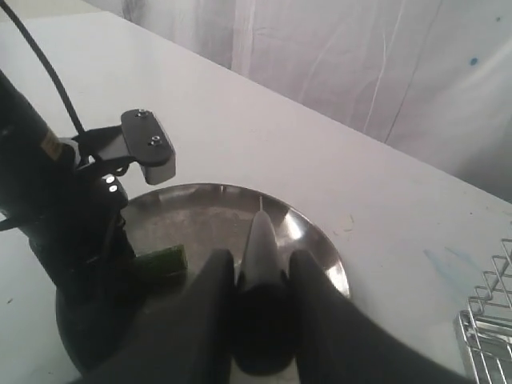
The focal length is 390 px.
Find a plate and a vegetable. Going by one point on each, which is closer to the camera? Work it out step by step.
Plate: pixel (209, 211), depth ≈ 44.4 cm
Vegetable: pixel (164, 262), depth ≈ 35.8 cm
Comparison: 35.8 < 44.4
Answer: vegetable
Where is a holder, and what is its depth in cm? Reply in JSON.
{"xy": [488, 337], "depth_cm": 38.5}
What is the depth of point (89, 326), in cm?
30.2
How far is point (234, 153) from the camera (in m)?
0.559
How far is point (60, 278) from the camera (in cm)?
27.1
